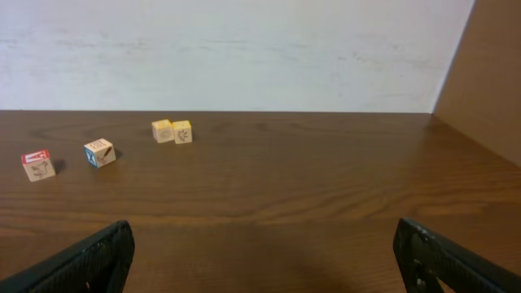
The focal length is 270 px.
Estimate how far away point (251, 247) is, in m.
0.293
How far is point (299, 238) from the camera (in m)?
0.307
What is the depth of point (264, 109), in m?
0.613
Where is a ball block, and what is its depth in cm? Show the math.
Location: (181, 126)
Edge pixels: (181, 121), (183, 142)
Span in the image = sqrt((183 - 181)^2 + (142 - 121)^2) = 21 px
Physical span ≈ 3.8 cm
Distance = focal length * physical span / span in the image = 270 * 3.8 / 21 = 48.9 cm
